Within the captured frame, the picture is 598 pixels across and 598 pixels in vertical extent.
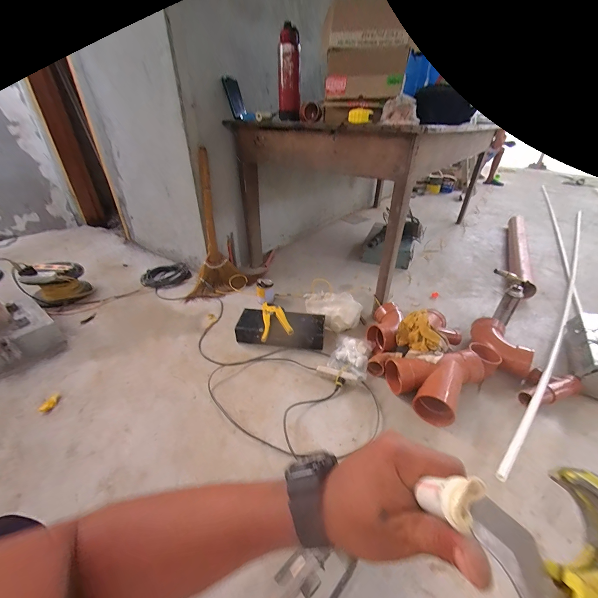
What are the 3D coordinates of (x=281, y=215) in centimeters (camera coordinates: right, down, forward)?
(-11.2, -54.8, 181.6)

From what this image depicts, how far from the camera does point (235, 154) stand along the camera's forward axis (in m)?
1.388

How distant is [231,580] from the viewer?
0.570 meters

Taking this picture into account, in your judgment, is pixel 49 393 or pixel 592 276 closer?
pixel 49 393

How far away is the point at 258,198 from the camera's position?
1.586 meters

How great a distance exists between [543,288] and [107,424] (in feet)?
7.119

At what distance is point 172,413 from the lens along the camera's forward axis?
2.903ft

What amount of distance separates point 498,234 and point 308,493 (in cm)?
275.2

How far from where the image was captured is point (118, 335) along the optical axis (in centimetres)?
119.5

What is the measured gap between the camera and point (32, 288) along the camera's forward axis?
1.350 metres

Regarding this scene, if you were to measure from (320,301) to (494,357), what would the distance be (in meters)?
0.682

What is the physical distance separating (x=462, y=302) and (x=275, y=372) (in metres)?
1.074

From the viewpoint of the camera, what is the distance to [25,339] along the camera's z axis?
3.413 ft

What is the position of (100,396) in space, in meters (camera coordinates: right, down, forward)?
(-0.666, 0.327, 0.923)

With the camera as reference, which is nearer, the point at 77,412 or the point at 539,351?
the point at 77,412

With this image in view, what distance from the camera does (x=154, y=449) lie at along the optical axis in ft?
2.655

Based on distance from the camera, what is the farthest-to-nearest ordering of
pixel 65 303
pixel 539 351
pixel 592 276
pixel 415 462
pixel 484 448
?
pixel 592 276, pixel 65 303, pixel 539 351, pixel 484 448, pixel 415 462

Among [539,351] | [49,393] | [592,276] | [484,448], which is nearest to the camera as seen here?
[484,448]

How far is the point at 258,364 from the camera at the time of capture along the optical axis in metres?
1.066

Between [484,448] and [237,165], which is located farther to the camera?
[237,165]

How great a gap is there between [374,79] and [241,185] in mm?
792

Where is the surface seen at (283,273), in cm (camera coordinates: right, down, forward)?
(-9.5, -15.5, 167.9)

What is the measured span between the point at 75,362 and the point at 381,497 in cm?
126.7
